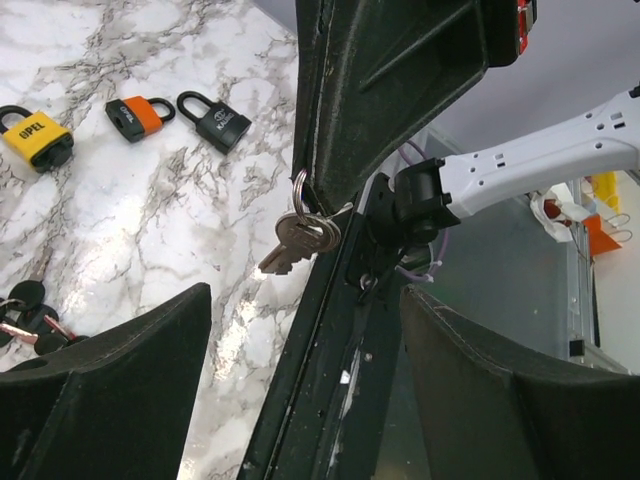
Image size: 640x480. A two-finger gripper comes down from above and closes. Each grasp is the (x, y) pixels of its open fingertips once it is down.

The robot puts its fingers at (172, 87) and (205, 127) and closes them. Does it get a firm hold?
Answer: No

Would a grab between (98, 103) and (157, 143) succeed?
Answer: Yes

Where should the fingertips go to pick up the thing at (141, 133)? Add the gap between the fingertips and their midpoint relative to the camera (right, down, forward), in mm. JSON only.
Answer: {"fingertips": [[129, 95], [163, 139]], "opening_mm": 63, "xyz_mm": [-206, -149, 454]}

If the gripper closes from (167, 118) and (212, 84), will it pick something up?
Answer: No

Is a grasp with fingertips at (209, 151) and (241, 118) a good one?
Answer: Yes

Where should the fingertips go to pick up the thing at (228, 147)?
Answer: [[191, 144], [231, 104]]

